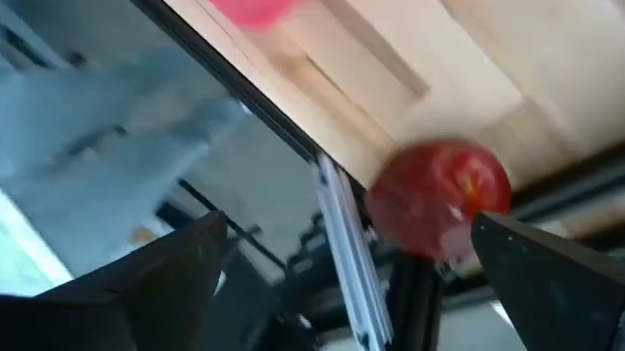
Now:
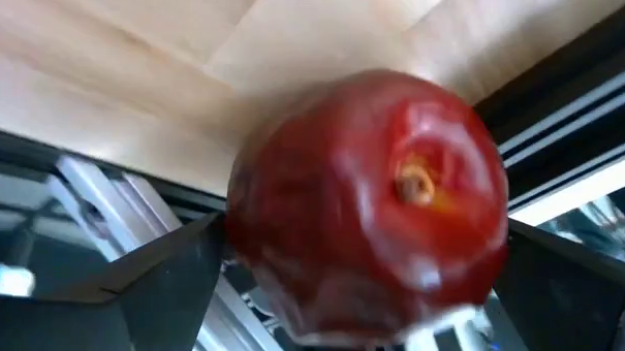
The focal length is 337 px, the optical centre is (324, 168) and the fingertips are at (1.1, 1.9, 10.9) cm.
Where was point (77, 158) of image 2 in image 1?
[327, 156]
